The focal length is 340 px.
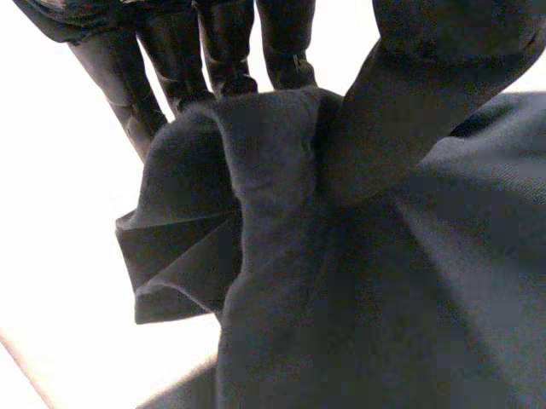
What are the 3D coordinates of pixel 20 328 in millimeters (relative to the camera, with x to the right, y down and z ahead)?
(-446, 213, 583)

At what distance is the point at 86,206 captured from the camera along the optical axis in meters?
0.605

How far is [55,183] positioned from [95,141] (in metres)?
0.102

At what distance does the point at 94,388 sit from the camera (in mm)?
608

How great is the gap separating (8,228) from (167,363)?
374 mm

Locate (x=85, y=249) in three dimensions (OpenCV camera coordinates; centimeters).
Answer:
(-34.2, 7.6, 60.5)

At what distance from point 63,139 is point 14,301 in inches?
11.71

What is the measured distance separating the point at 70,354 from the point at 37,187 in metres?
0.306

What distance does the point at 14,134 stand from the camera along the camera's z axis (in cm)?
57.8

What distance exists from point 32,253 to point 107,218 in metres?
0.137

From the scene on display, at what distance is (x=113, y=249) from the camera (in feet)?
2.020

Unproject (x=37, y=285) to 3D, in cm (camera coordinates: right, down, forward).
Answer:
(-41.9, 14.0, 58.9)

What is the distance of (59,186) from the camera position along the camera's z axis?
595 millimetres

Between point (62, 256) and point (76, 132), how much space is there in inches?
8.89

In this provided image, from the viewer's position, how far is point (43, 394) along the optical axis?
588mm

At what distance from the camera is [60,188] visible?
59.6cm

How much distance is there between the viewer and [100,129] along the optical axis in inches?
23.89

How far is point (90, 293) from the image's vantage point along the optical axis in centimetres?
60.7
